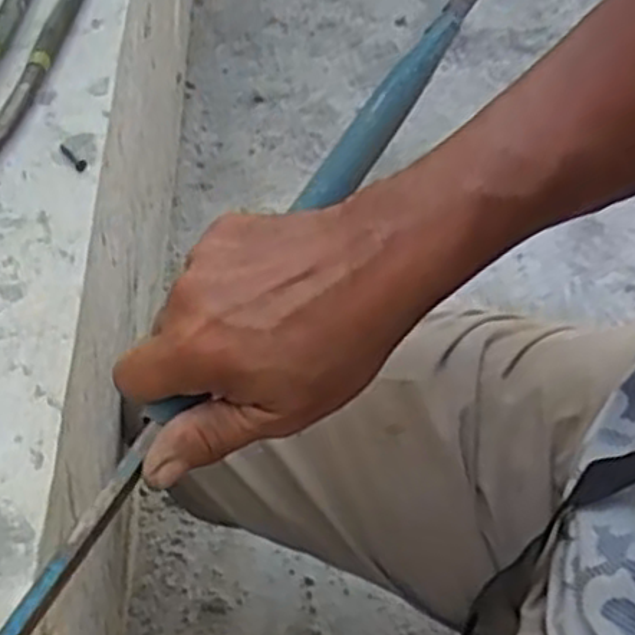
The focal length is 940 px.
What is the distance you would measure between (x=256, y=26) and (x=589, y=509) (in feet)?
3.318

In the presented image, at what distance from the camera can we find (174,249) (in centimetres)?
103.6

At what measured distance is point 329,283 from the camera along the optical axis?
387mm

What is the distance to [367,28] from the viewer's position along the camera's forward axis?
134.2 centimetres

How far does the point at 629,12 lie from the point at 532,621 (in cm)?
29.6

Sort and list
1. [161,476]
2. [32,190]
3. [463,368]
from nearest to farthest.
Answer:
[161,476] → [32,190] → [463,368]

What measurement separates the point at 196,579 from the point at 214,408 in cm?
45.2

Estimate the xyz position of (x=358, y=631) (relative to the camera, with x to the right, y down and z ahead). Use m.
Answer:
(0.034, 0.264, 0.789)

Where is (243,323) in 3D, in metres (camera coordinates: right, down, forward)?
(-0.030, 0.003, 0.377)

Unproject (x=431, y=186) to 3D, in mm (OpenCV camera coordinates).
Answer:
(46, -54, 402)

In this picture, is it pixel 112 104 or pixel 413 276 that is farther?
pixel 112 104

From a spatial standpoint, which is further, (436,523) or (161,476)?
(436,523)

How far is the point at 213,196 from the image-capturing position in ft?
3.599

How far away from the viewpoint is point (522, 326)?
0.603 m

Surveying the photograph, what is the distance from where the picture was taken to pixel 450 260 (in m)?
0.396

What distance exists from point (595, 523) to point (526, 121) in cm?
18.8

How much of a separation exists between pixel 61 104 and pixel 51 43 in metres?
0.042

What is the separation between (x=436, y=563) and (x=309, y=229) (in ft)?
0.840

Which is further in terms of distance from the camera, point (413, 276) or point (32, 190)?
point (32, 190)

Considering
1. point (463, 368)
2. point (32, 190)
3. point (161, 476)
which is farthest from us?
point (463, 368)

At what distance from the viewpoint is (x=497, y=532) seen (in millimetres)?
547

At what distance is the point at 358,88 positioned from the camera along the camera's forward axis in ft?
4.109

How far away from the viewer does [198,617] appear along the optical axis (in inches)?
30.47
